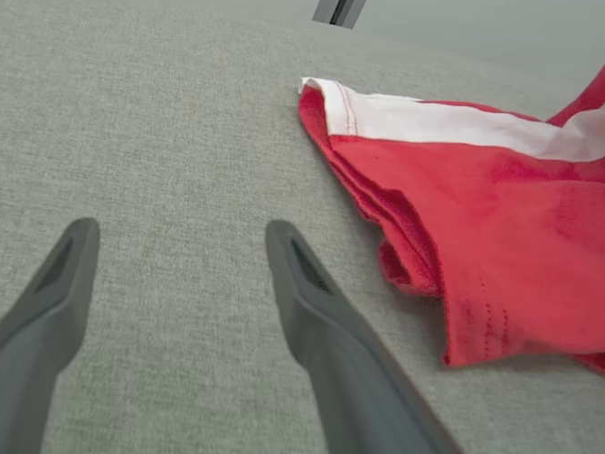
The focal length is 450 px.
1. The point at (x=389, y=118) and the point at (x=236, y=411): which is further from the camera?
The point at (x=389, y=118)
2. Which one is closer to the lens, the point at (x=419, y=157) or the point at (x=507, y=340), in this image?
The point at (x=507, y=340)
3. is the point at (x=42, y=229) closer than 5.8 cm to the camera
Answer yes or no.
No
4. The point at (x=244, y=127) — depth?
22 cm
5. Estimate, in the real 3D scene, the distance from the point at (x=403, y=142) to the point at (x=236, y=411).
16 cm
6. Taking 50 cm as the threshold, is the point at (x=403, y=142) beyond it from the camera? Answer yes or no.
No
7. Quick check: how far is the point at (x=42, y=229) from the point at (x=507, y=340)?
17 cm
